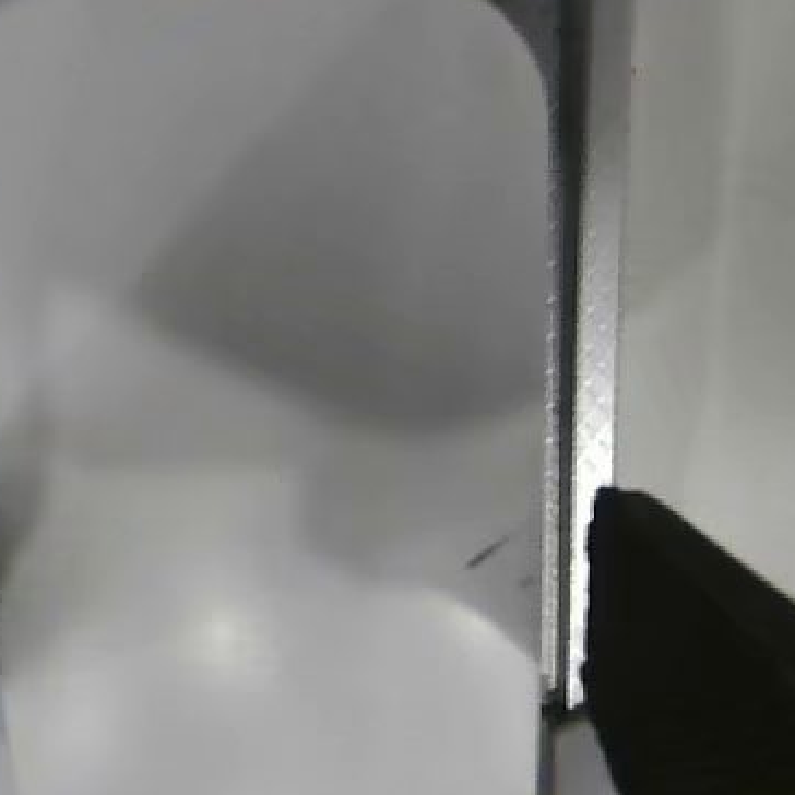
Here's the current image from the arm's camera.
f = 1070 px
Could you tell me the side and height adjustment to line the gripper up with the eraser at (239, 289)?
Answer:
0.4 centimetres to the left, 3.2 centimetres up
